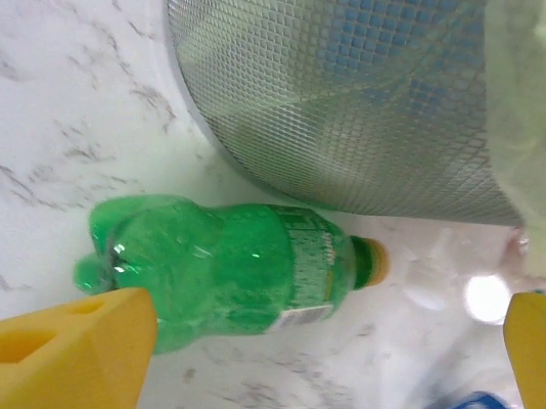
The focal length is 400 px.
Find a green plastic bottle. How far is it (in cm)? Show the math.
Position in the image: (251, 269)
Edge pixels: (225, 333), (237, 205)
Span in pixels = sqrt((237 - 225)^2 + (333 - 205)^2) = 129 px
True span: about 5.3 cm
Distance = focal length * true span / span in pixels = 400 * 5.3 / 129 = 16.4 cm
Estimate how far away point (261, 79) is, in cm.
14.6
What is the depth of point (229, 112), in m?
0.181
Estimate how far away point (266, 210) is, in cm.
18.0
